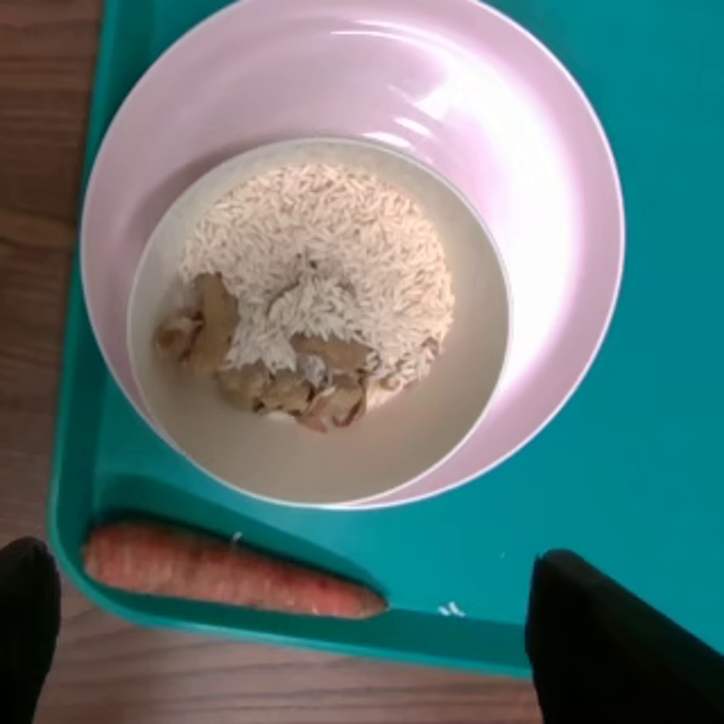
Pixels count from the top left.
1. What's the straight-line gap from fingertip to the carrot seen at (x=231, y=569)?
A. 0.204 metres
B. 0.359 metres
A
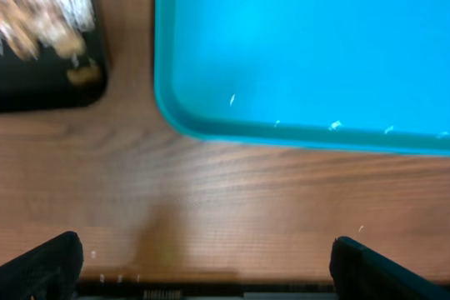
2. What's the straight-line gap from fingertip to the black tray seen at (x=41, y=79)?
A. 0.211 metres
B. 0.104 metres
A
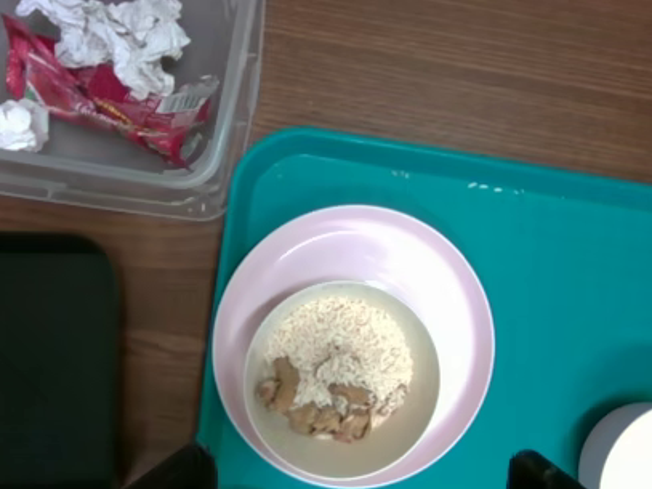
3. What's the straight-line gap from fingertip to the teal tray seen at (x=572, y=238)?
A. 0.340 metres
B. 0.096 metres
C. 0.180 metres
A
